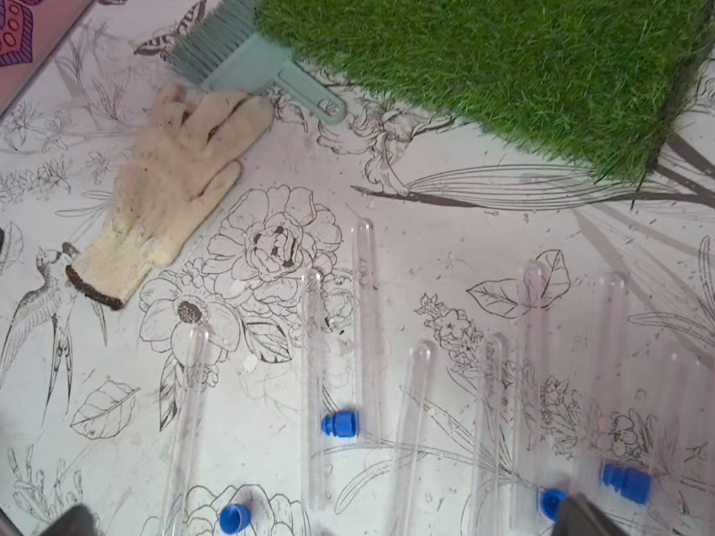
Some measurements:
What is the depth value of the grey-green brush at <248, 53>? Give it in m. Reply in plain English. Along the camera's viewing axis, the grey-green brush at <248, 53> is 0.445 m out.
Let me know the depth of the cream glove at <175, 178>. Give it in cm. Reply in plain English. The cream glove at <175, 178> has a depth from the camera of 40.2 cm.
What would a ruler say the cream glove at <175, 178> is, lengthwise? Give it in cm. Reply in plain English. Measured along its longest side, the cream glove at <175, 178> is about 19.3 cm.
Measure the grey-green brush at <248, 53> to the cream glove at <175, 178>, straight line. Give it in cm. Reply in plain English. The distance from the grey-green brush at <248, 53> to the cream glove at <175, 178> is 13.6 cm.
